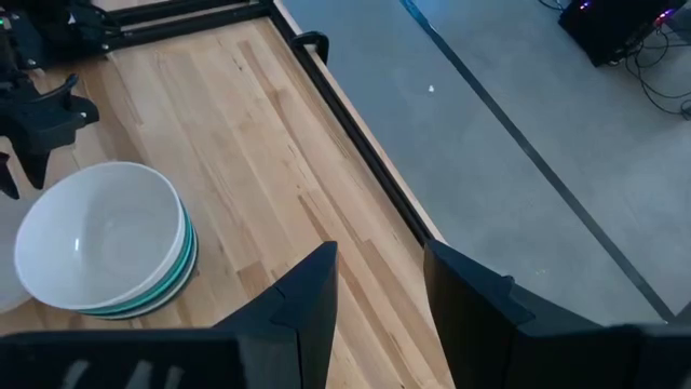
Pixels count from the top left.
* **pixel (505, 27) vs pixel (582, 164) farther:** Pixel (505, 27)
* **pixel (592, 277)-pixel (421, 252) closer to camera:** Pixel (421, 252)
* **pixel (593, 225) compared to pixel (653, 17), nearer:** Pixel (593, 225)
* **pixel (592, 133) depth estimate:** 2.07m
